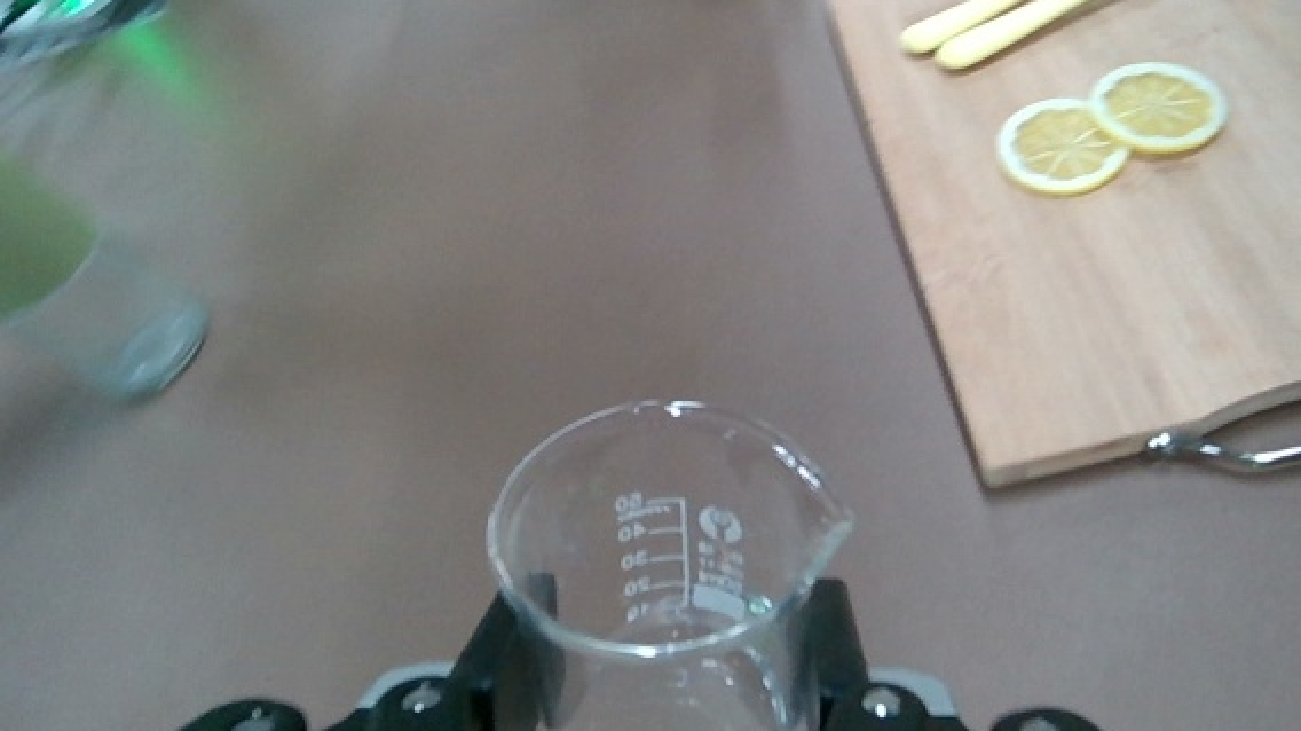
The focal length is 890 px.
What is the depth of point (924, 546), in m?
0.334
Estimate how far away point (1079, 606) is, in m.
0.307
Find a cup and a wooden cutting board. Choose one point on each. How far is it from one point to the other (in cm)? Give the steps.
Cup: at (665, 535), depth ≈ 18.7 cm
Wooden cutting board: at (1260, 271), depth ≈ 34.4 cm
Offset across the image ≈ 22.8 cm
Depth offset = 34.4 - 18.7 = 15.7 cm
Straight-line distance = √(offset across the image² + depth offset²) = √(22.8² + 15.7²) = 27.7 cm
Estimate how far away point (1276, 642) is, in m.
0.284
